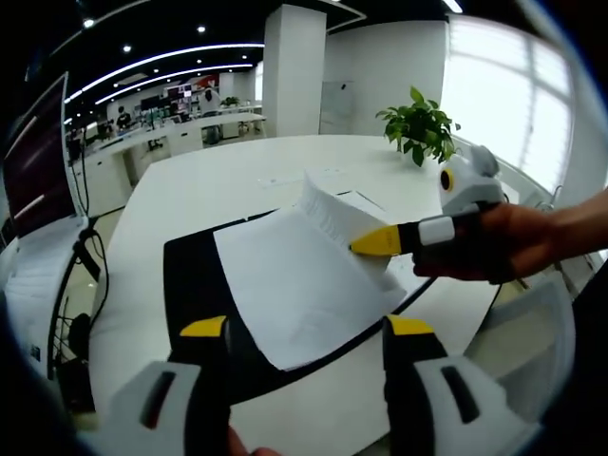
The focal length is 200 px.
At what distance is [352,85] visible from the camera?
2594mm

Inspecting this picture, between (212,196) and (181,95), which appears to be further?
(181,95)

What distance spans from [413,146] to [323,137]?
0.577 metres

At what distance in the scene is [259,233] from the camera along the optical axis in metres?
0.371

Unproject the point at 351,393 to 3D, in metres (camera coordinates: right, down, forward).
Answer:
(0.050, 0.184, 0.161)

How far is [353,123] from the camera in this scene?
9.575 feet

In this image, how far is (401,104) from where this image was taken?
211.6cm

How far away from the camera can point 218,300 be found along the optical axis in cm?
25.2

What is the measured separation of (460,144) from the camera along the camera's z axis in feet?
5.527

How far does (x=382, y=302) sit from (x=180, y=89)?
5.347m

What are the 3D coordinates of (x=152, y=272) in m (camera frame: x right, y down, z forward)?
(-0.274, 0.079, 0.274)

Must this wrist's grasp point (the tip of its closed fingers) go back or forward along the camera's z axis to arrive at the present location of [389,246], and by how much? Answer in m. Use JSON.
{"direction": "forward", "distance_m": 0.053}

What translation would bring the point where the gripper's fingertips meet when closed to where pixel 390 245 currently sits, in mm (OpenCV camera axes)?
(72, -43, 52)

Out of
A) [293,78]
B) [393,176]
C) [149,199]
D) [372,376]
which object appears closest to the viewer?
[372,376]

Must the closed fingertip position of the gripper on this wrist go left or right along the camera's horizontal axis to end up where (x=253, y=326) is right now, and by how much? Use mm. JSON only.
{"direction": "left", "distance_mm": 70}

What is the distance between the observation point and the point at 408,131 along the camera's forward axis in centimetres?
72.8

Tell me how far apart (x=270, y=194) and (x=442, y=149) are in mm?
845

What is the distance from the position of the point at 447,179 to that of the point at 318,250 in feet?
0.754

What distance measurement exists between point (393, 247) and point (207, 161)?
31.17 inches

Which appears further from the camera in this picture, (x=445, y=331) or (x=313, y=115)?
(x=313, y=115)

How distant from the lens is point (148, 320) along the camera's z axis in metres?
0.202

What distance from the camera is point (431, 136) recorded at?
63.0 centimetres

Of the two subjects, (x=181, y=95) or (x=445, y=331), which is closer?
(x=445, y=331)

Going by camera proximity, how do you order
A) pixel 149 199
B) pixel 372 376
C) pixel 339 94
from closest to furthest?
pixel 372 376 < pixel 149 199 < pixel 339 94

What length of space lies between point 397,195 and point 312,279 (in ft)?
1.342

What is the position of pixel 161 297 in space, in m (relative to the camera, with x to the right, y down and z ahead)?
(-0.224, 0.109, 0.238)

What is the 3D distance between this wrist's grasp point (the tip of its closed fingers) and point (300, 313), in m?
0.139
